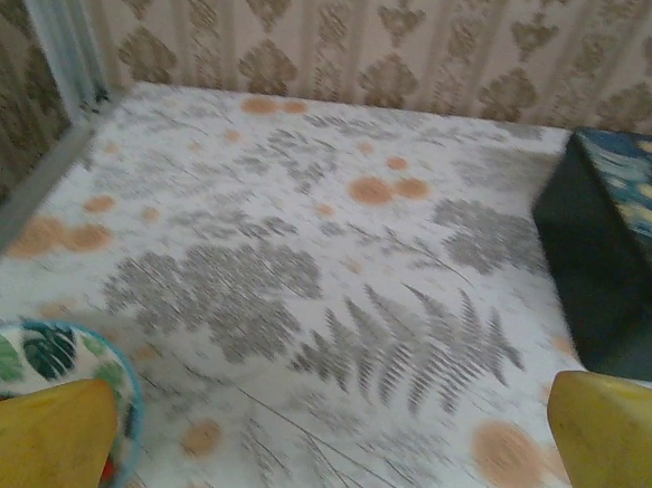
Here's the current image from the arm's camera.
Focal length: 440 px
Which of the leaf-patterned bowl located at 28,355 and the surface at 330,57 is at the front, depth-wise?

the leaf-patterned bowl located at 28,355

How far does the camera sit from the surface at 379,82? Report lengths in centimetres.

50.8 centimetres

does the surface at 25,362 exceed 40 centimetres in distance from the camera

no

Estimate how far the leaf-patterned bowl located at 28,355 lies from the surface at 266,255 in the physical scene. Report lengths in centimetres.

16.8 centimetres

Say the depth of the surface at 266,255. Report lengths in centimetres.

34.4 centimetres

